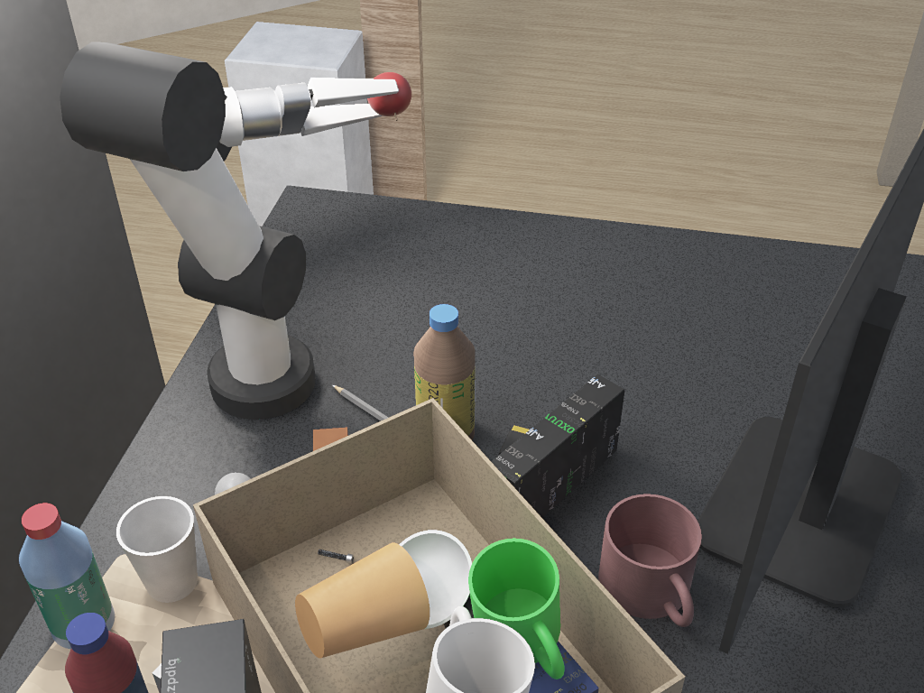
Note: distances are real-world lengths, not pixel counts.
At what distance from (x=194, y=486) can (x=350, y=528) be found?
187 millimetres

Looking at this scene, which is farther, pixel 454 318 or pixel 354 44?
pixel 354 44

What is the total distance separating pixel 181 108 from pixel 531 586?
51.2 cm

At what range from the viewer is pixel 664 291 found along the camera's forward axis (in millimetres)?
1407

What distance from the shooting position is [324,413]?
1234 millimetres

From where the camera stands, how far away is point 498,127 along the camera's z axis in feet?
10.685

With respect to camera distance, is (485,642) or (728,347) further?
(728,347)

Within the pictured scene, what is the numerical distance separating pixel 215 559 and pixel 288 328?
0.436 metres

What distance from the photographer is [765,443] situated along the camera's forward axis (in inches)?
46.51

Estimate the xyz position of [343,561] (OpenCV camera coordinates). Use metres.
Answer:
(-0.120, 0.218, 1.065)

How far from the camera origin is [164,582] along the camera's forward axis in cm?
100.4

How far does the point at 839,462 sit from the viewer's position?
1025mm

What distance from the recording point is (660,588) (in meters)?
0.988

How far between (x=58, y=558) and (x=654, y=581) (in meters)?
0.537

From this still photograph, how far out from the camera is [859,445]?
1.193m

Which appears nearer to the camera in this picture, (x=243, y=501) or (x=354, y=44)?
(x=243, y=501)

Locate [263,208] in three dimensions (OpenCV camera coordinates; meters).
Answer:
(-0.488, -0.338, 2.586)
